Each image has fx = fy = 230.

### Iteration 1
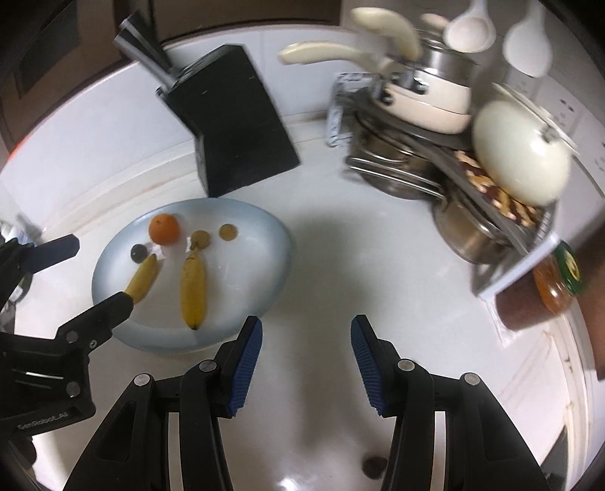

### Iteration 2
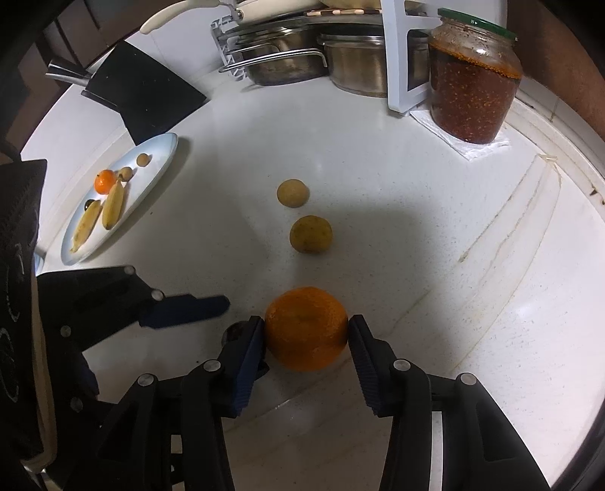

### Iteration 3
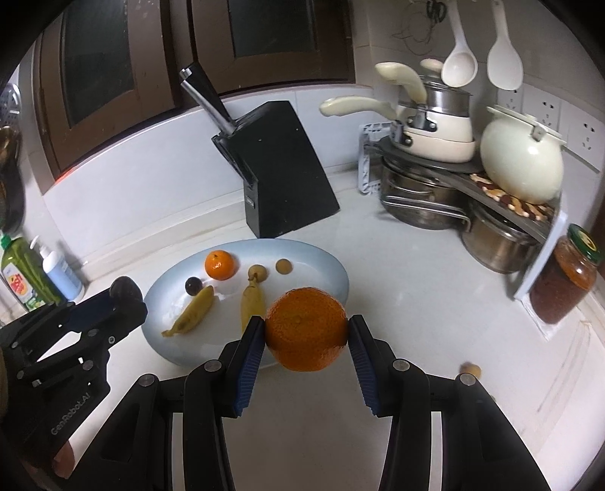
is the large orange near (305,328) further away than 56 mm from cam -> yes
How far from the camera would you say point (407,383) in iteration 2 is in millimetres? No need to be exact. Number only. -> 65
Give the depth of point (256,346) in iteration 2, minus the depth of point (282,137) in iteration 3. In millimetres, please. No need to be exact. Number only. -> -211
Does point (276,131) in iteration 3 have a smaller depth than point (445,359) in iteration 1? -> no
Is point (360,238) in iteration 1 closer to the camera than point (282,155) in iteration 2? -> no
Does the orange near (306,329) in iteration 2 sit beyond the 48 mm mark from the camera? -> yes
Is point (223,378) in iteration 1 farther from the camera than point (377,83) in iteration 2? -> no
